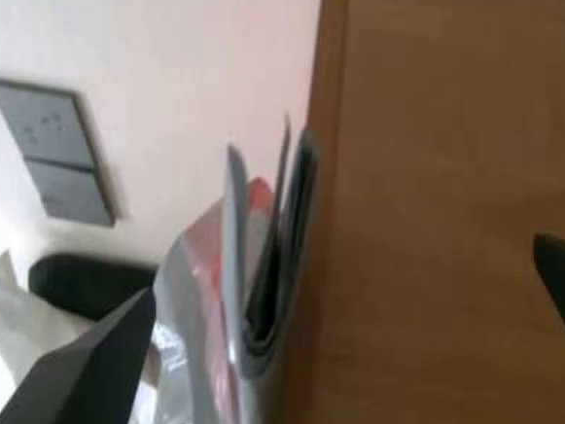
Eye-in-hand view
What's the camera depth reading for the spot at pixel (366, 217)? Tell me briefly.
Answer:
It's about 16.5 centimeters away.
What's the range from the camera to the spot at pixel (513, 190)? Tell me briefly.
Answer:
Estimated at 17.3 centimeters.
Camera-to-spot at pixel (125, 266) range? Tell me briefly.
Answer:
The depth is 69.0 centimeters.
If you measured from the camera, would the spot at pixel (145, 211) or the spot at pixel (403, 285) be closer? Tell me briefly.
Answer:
The spot at pixel (403, 285), it seems.
